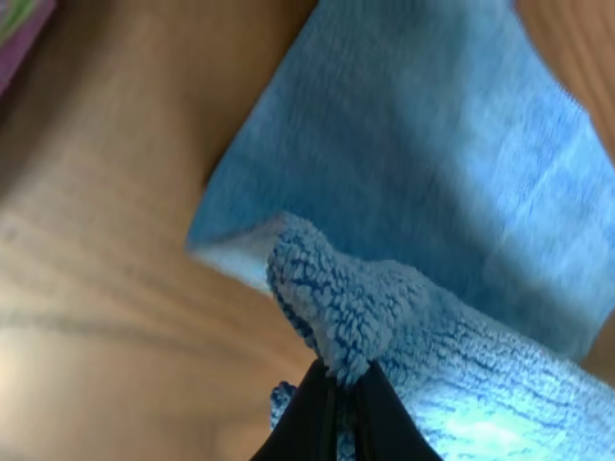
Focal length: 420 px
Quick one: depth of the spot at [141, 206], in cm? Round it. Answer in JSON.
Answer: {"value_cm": 15}
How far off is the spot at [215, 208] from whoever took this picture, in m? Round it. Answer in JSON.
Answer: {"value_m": 0.16}
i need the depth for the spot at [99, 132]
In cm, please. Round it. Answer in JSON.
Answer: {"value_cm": 14}
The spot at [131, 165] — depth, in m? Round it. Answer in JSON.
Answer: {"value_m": 0.15}
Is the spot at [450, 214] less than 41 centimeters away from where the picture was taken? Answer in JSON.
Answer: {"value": true}
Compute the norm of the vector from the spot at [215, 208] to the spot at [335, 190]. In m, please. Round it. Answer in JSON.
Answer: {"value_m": 0.05}
